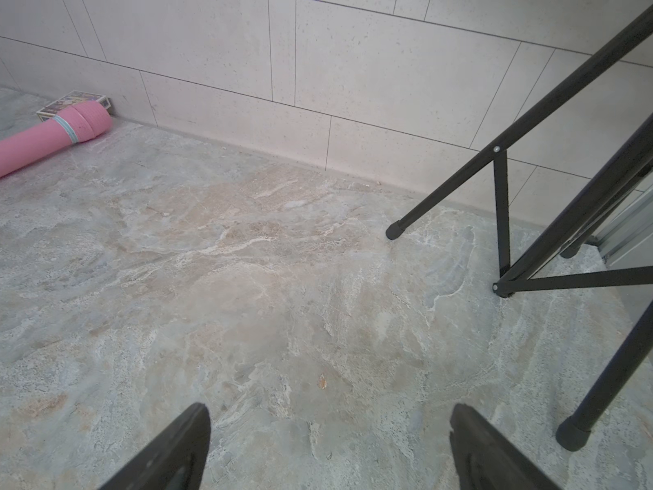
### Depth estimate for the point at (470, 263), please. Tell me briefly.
The distance between the lens and the point at (470, 263) is 36.4 centimeters.

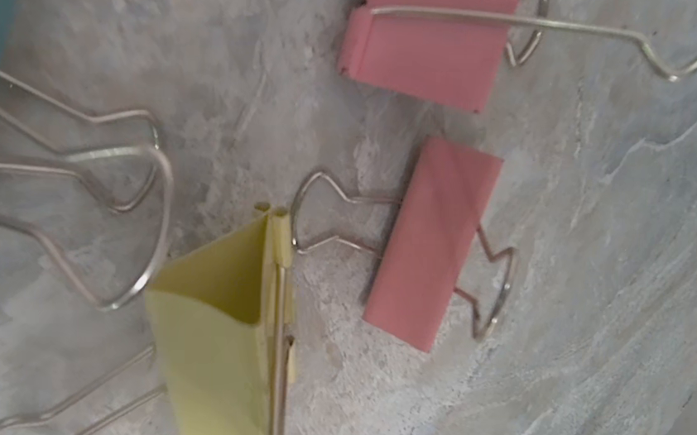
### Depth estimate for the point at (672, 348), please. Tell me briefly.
The distance between the lens and the point at (672, 348) is 34.0 centimeters.

